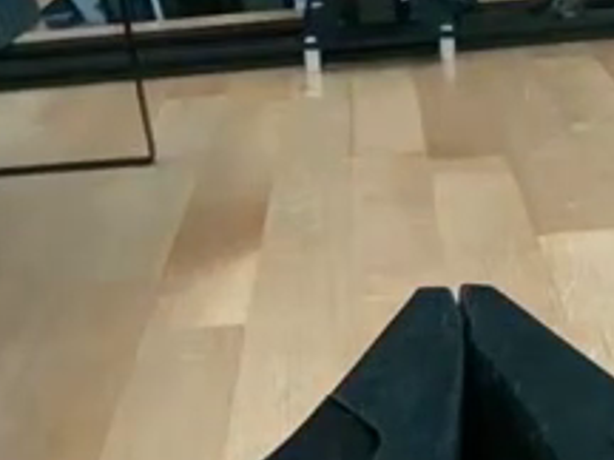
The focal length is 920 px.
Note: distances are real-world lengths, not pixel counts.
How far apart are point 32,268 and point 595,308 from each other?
0.953 feet

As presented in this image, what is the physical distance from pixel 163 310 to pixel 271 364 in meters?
0.074

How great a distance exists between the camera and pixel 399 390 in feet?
0.249

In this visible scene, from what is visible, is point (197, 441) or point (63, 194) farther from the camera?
point (63, 194)

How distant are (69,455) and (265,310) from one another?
11.4 cm

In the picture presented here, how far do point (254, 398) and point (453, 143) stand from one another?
0.268 meters

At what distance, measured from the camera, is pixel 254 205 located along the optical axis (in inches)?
21.28

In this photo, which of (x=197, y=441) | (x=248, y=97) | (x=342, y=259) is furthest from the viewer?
(x=248, y=97)

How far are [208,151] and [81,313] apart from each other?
19.3 cm

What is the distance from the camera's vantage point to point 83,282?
0.484 meters

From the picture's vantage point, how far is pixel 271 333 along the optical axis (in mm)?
421

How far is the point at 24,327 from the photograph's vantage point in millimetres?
450

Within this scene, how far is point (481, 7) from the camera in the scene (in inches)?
29.45

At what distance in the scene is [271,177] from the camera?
1.872ft

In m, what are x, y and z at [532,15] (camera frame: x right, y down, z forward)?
(0.188, -0.177, 0.740)

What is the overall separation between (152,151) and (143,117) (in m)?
0.072

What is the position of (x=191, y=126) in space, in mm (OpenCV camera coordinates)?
(-81, -75, 665)

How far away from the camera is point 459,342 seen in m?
0.087

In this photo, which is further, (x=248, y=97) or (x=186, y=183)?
(x=248, y=97)

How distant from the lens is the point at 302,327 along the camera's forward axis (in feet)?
1.387

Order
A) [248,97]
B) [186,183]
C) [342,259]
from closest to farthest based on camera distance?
[342,259] → [186,183] → [248,97]

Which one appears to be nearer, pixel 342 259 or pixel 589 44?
pixel 342 259

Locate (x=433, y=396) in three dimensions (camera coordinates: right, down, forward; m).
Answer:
(0.010, 0.013, 0.075)
